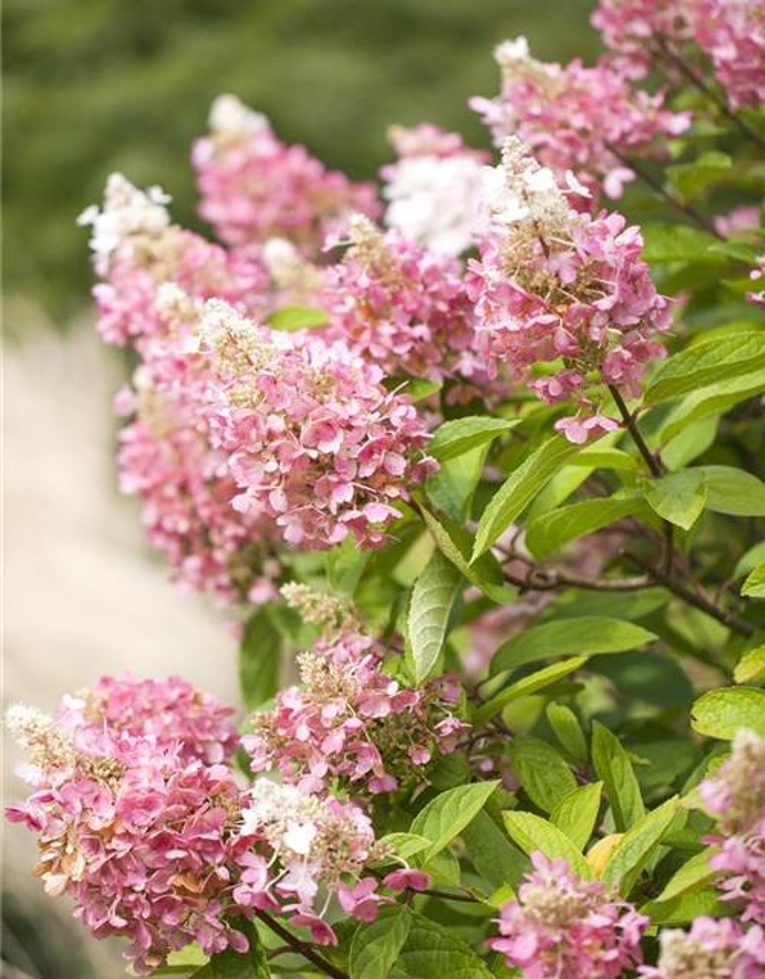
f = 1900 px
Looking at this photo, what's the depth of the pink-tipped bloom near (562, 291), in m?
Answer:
0.975 meters.
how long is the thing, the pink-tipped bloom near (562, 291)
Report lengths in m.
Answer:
0.157 meters.
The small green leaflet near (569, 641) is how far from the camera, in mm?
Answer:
1129 millimeters.
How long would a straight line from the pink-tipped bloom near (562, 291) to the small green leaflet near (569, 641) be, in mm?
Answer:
247 millimeters.
